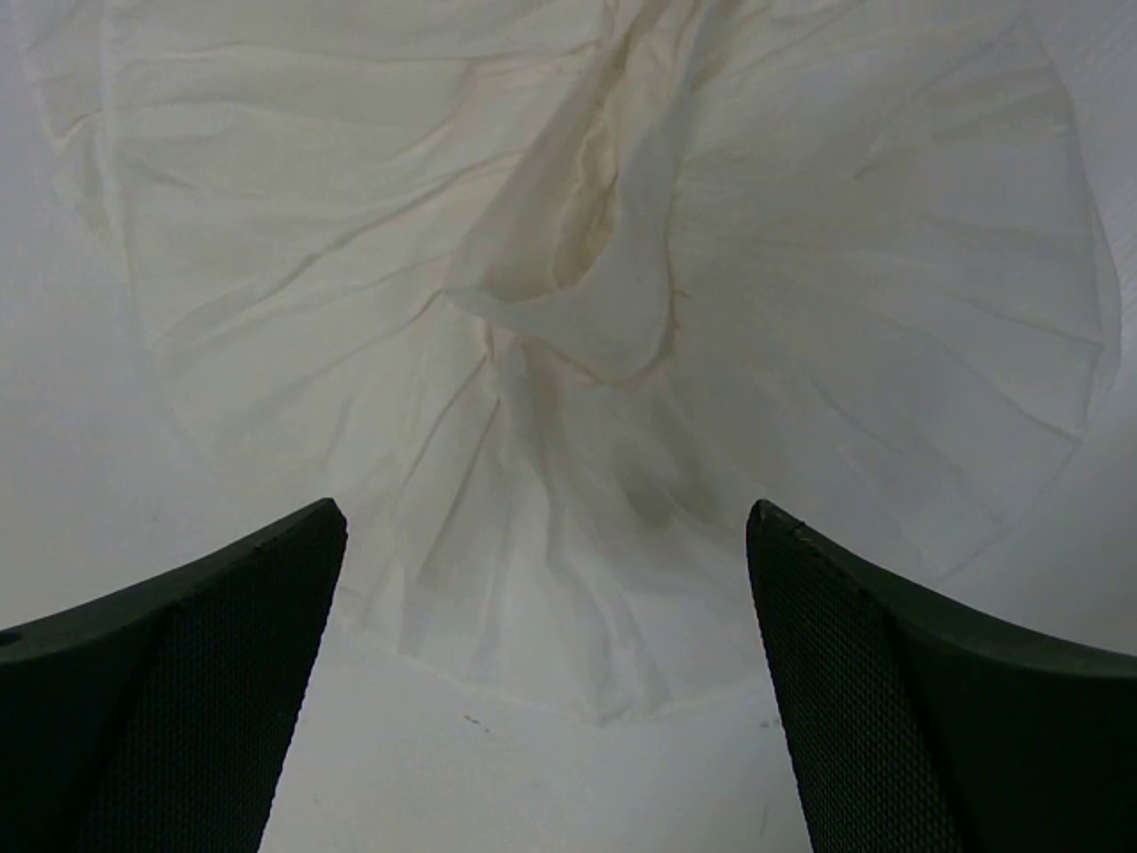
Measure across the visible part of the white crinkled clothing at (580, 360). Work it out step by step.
Actual span ≈ 35.4 cm
Edge pixels: (155, 360), (1114, 360)
Span in pixels = 1114 - 155 = 959 px
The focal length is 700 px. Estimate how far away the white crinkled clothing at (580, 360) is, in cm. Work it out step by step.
Depth = focal length * actual span / span in pixels = 700 * 35.4 / 959 = 25.8 cm
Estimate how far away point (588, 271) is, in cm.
25.0
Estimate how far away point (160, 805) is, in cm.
8.3
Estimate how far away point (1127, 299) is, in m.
0.234
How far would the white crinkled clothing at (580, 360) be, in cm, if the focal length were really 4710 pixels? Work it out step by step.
Depth = focal length * actual span / span in pixels = 4710 * 35.4 / 959 = 173.9 cm
